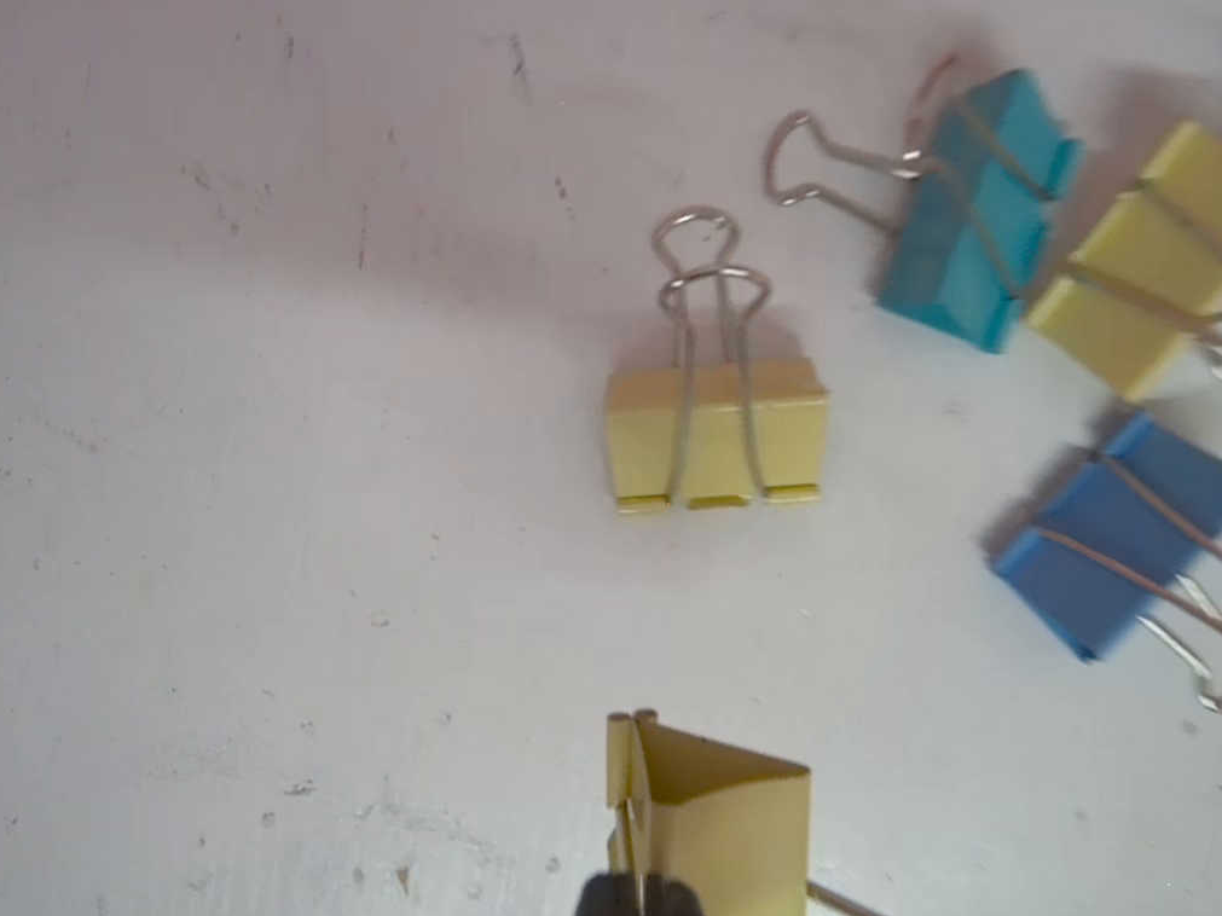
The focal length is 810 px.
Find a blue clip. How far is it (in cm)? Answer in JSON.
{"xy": [998, 168], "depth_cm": 18.0}
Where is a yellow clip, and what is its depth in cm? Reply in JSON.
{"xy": [1216, 203], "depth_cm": 17.4}
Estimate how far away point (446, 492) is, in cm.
21.0
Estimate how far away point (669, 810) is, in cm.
10.3
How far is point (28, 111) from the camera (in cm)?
21.0
